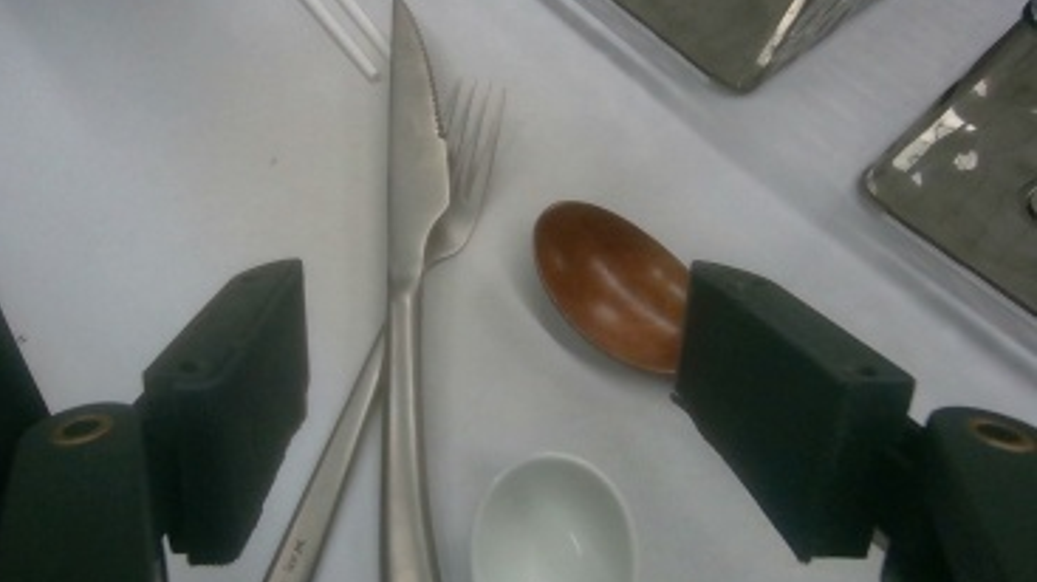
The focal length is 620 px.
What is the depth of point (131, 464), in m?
0.06
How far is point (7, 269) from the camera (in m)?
0.21
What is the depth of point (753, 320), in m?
0.08
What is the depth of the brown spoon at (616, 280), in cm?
19.8
